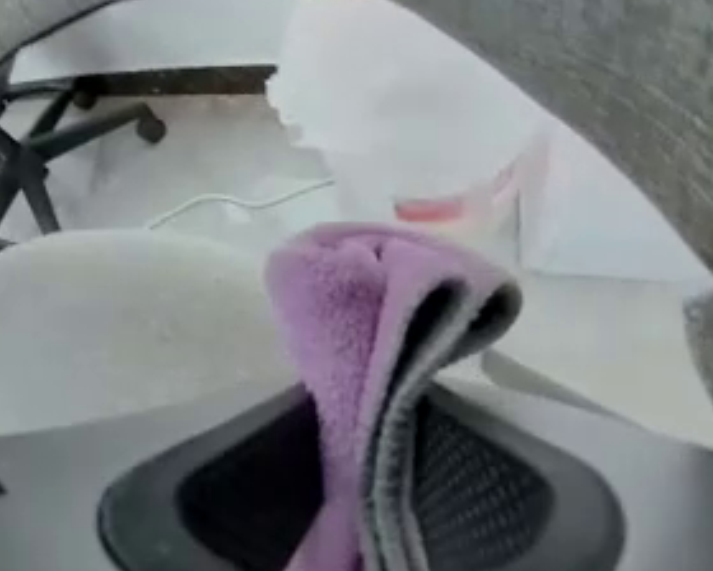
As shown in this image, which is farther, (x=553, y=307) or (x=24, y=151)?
(x=24, y=151)

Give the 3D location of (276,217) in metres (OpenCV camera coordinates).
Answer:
(-0.159, -0.129, 0.738)

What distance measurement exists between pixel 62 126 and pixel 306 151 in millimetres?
822

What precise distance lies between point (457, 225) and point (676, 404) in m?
0.459

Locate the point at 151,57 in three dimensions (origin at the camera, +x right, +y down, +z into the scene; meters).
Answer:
(-0.522, -0.541, 0.773)

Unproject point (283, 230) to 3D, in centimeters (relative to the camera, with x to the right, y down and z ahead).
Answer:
(-14.0, -10.3, 72.7)

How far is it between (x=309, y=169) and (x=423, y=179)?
1.432 feet

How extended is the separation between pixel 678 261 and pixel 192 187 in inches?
36.94

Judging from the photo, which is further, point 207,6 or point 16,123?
point 16,123

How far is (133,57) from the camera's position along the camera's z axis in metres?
0.783

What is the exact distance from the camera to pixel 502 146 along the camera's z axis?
35.3cm

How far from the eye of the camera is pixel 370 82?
28.0 cm

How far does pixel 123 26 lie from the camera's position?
0.694m

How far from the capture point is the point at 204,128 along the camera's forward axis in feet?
2.733

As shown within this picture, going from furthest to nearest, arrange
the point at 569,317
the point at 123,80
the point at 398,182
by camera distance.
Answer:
the point at 123,80 → the point at 569,317 → the point at 398,182

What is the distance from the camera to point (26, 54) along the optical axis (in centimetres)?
81.9

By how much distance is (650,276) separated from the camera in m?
0.537

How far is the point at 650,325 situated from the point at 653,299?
1.68 inches

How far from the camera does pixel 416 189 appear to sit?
1.264ft

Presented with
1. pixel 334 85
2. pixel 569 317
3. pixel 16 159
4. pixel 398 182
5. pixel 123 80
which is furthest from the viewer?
pixel 123 80

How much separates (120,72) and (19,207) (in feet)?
1.602

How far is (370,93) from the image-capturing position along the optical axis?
11.26 inches
